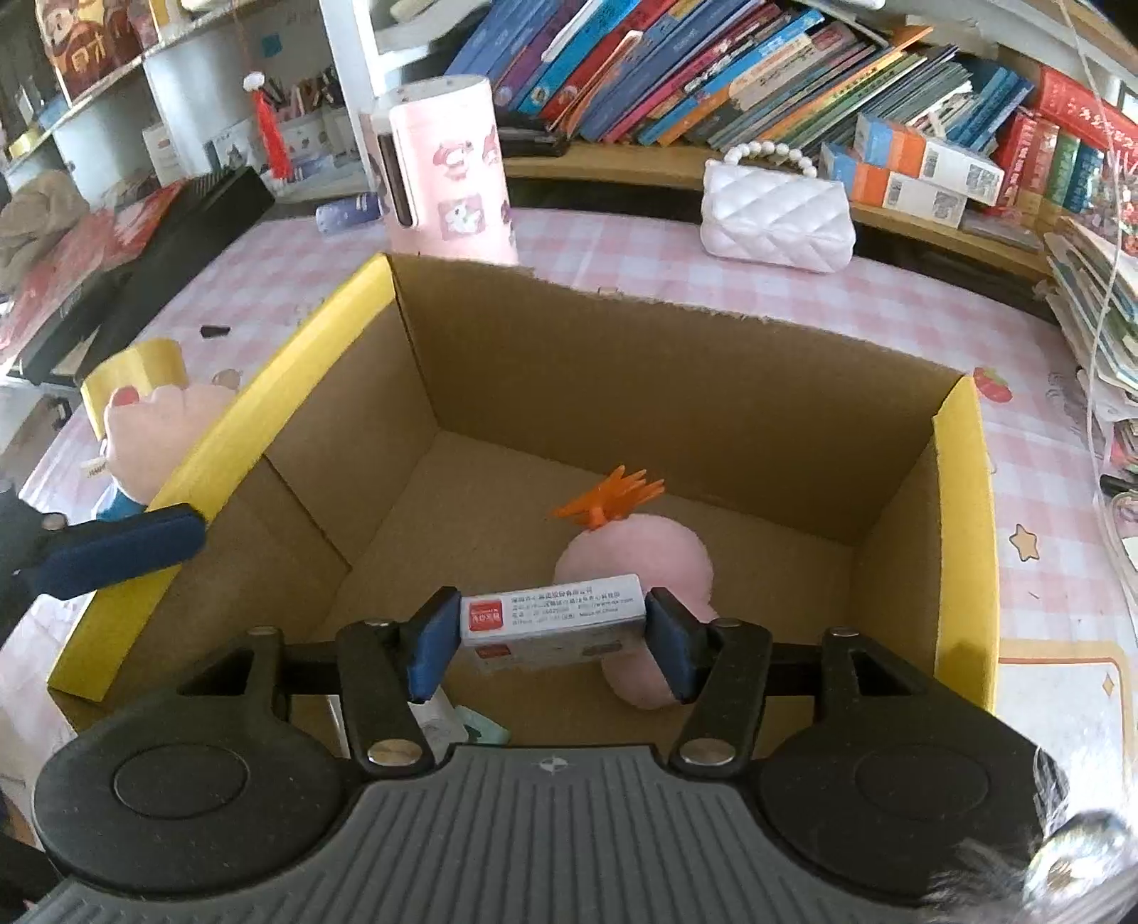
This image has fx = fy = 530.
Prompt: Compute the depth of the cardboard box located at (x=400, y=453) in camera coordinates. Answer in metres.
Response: roughly 0.267 m

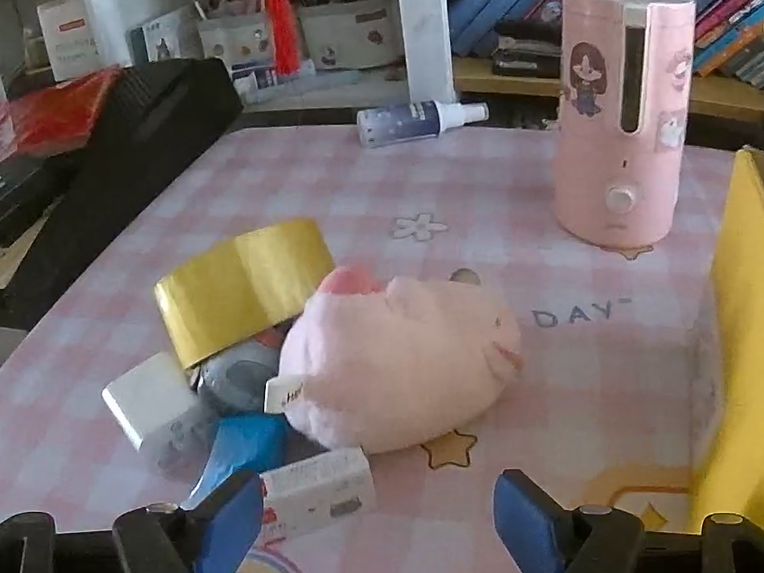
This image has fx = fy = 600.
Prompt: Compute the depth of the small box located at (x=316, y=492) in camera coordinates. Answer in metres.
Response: roughly 0.230 m

